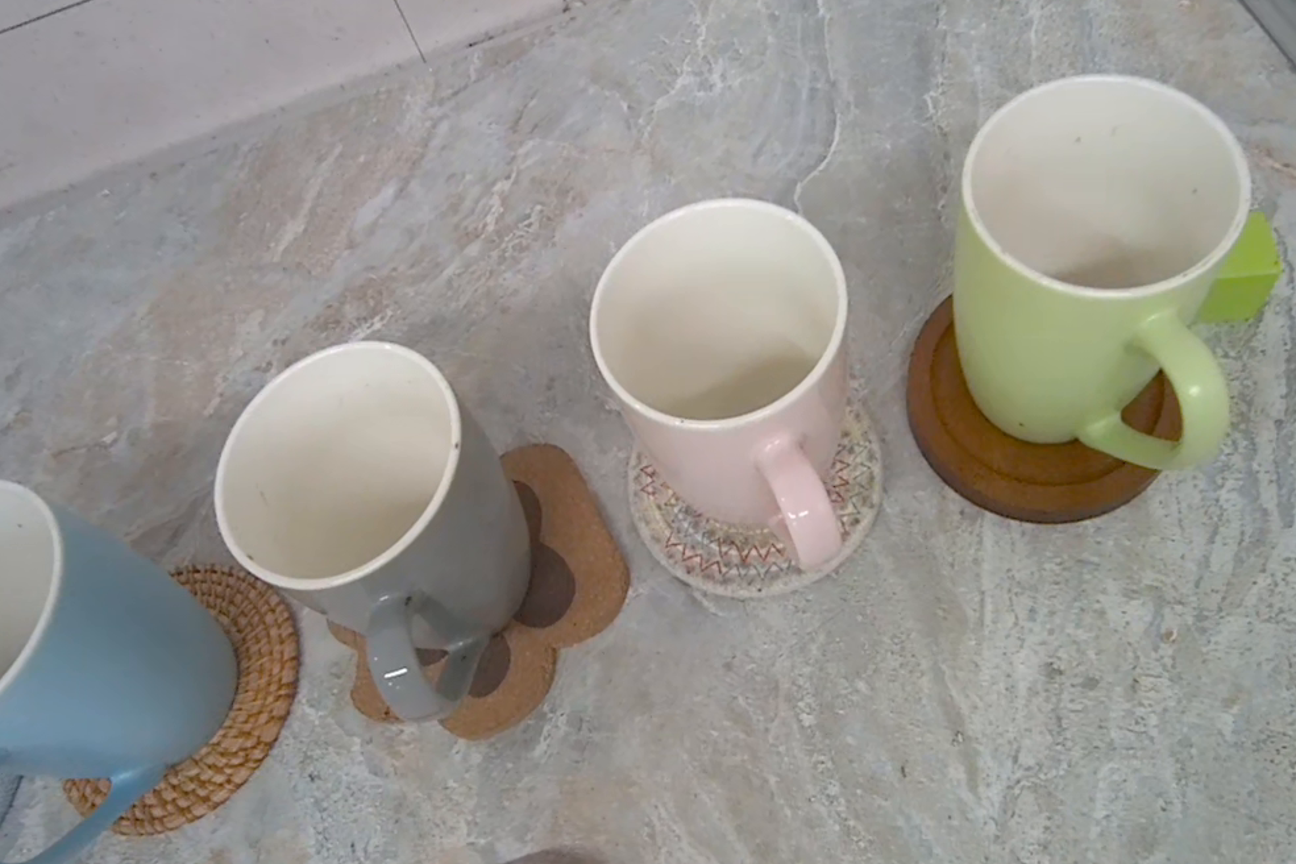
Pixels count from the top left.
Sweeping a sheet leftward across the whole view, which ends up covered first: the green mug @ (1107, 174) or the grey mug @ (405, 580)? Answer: the green mug
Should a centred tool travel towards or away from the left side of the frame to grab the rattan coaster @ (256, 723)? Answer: towards
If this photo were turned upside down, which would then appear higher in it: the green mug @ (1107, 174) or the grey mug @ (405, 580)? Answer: the grey mug
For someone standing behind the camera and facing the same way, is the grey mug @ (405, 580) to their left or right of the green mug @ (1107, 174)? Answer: left
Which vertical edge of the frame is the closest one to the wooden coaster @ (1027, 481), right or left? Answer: right
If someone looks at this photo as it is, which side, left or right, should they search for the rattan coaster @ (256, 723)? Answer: left
